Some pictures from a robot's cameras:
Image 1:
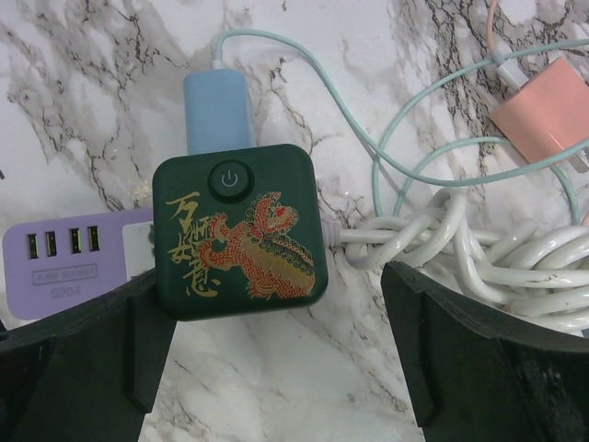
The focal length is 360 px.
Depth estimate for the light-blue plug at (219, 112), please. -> The depth is 147 mm.
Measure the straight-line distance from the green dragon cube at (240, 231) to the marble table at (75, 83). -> The distance is about 171 mm.
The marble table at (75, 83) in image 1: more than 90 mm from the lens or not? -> yes
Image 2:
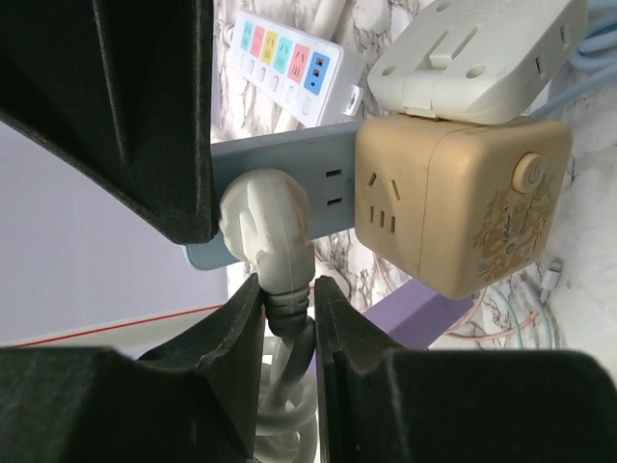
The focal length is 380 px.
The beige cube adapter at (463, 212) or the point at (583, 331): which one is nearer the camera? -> The beige cube adapter at (463, 212), I think.
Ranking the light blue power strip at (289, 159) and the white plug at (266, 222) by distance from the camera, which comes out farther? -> I think the light blue power strip.
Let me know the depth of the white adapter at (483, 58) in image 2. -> Close to 116 mm.
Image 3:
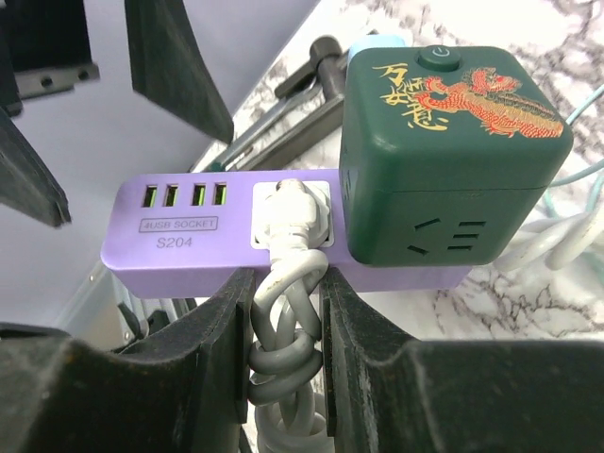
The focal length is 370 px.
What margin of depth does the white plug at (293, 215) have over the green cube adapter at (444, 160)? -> 42 mm farther.
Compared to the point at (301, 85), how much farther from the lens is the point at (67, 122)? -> 67 mm more distance.
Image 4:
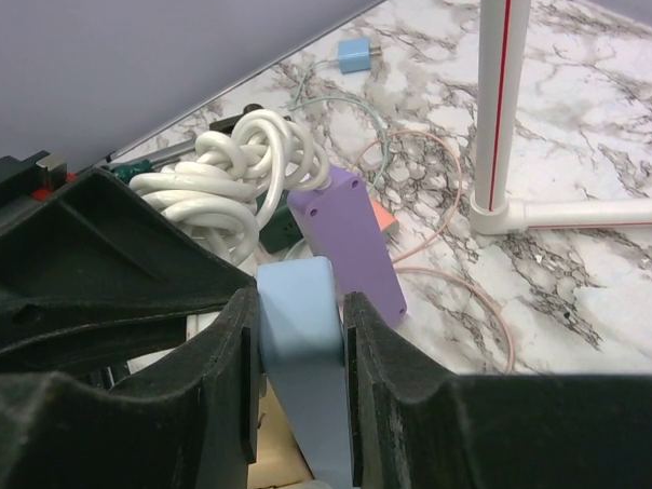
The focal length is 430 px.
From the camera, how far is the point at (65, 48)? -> I'd say 544 mm.
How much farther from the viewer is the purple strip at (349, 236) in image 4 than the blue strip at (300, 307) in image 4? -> Roughly 152 mm farther from the camera.
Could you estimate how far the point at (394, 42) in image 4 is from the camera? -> About 600 mm from the camera.
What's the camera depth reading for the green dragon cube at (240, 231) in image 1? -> Close to 118 mm.
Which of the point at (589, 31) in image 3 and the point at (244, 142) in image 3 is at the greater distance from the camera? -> The point at (244, 142) in image 3 is further away.
